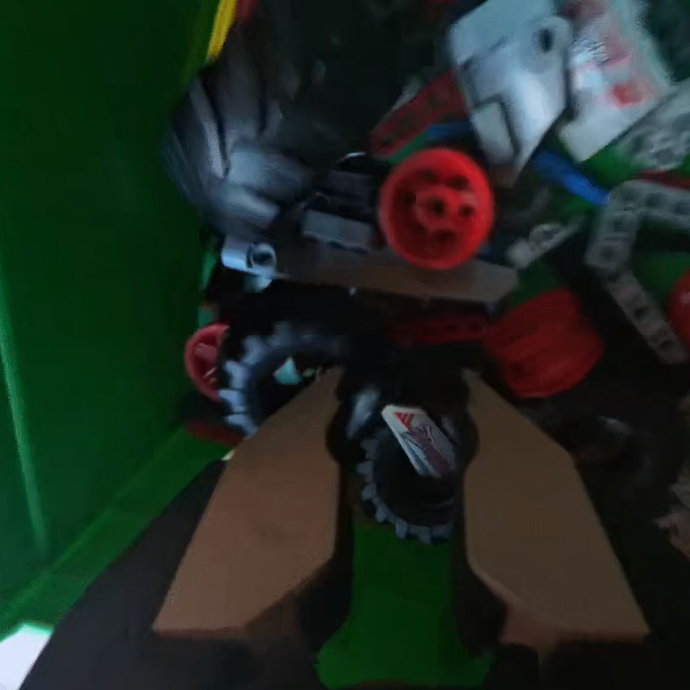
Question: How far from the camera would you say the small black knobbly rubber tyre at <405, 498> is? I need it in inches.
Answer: 5.7 in

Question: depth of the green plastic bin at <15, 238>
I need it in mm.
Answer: 103 mm

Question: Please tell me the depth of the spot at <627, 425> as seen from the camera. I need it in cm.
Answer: 13.1 cm

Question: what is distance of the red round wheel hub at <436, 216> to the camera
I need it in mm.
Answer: 121 mm

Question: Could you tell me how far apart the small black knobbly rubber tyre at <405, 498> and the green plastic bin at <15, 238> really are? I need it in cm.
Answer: 11.8 cm

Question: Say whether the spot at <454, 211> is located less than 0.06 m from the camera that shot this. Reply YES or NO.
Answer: NO

